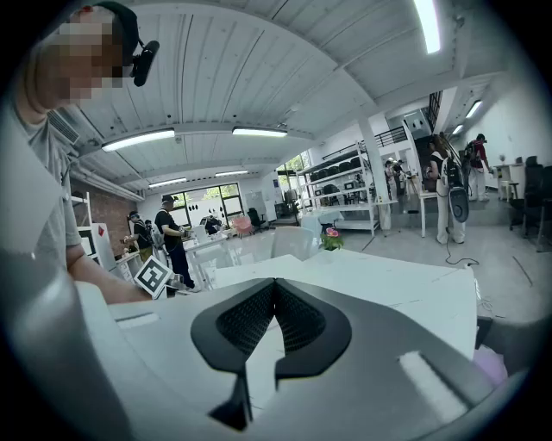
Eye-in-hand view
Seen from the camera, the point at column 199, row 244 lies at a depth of 5.4 ft.
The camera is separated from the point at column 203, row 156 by 11.0 ft.
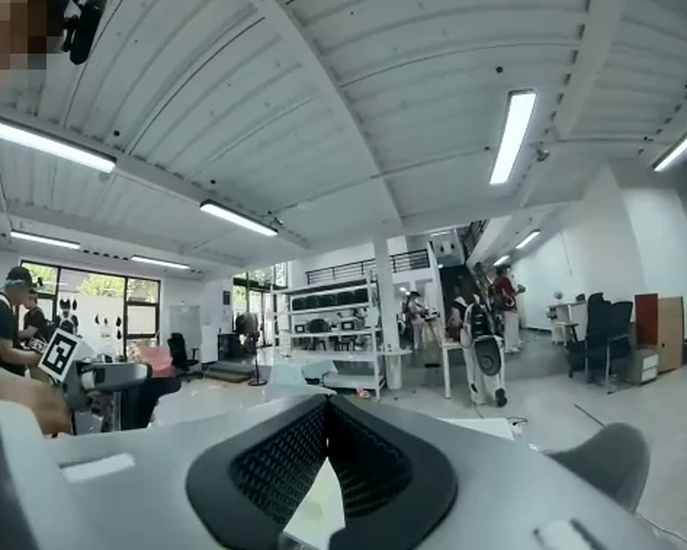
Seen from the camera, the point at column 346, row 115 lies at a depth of 5.0 ft.
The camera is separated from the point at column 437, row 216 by 11.9 ft.
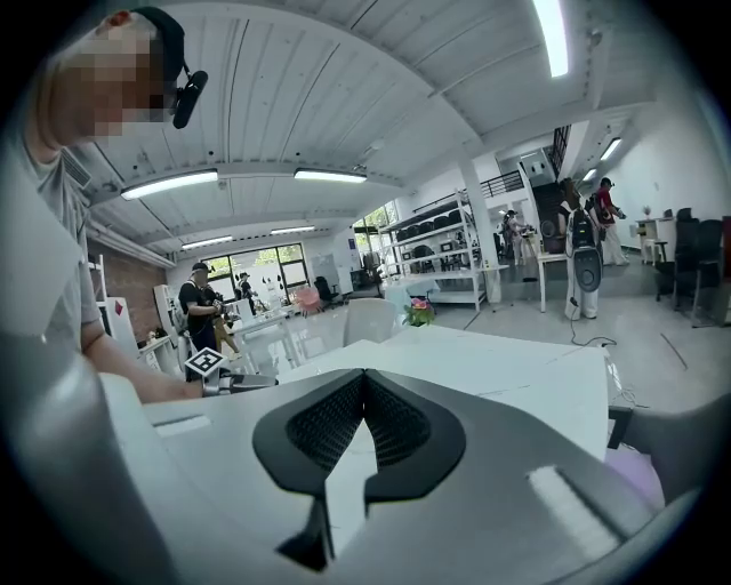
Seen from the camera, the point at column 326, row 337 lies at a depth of 10.4 ft.
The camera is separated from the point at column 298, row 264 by 15.3 ft.
